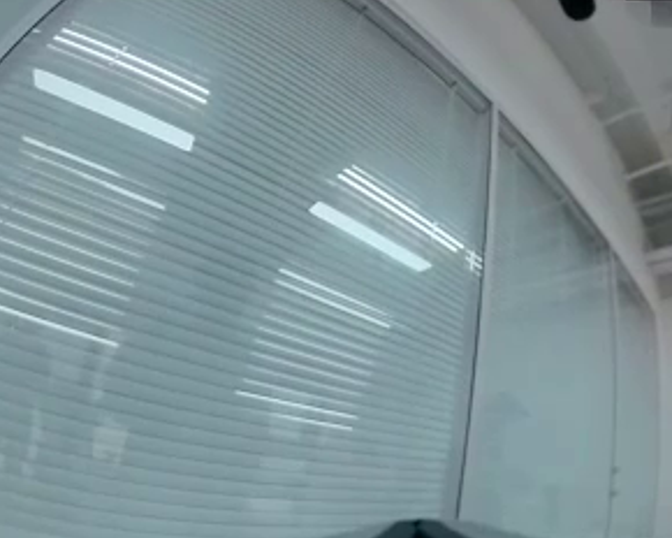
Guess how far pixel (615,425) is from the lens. I'd say 57.0 in.
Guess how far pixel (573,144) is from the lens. I'd say 79.5 in.
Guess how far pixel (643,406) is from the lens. I'd say 69.9 in.
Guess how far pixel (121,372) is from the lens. I'd say 22.0 in.
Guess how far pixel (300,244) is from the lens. I'd say 31.8 in.
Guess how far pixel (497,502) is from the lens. I'd say 33.5 in.
